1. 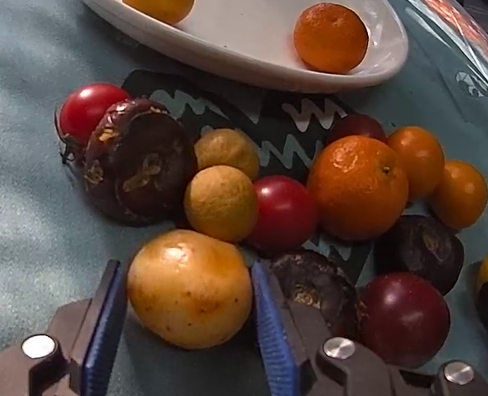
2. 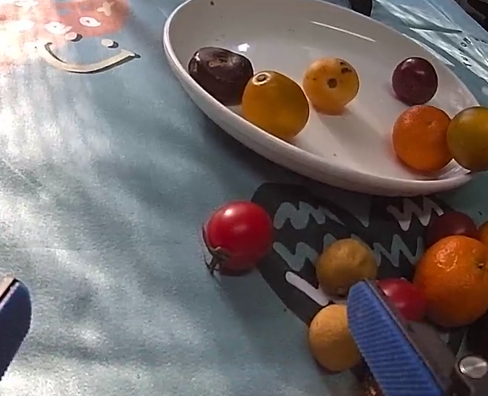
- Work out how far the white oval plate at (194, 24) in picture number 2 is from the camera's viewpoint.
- It's 295 mm away.
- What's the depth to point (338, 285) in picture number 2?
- I'd say 179 mm.
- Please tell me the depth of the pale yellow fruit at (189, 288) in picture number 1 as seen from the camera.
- Looks like 110 mm.
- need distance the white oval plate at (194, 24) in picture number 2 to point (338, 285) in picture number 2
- About 223 mm apart.
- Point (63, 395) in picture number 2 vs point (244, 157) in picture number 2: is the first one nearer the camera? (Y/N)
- Y
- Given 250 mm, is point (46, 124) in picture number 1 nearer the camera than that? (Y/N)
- Y
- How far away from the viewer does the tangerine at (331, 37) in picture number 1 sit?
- I'd say 215 mm.
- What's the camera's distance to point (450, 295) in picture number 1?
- Approximately 192 mm.
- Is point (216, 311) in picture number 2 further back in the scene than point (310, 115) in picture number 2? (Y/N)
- N
